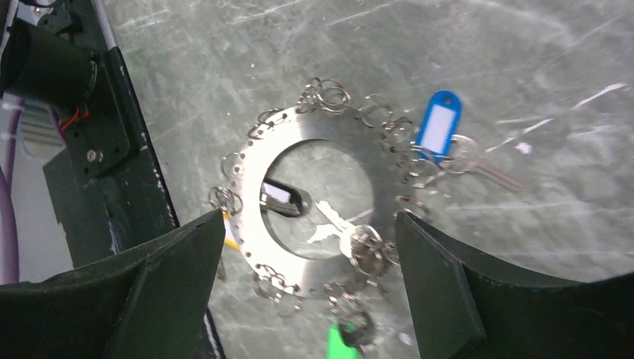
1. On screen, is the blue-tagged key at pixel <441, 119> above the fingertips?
yes
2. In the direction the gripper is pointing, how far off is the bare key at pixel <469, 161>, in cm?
about 6.1cm
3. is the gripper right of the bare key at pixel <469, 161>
no
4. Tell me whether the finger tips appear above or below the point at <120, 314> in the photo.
above
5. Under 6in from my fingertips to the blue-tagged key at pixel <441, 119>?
yes
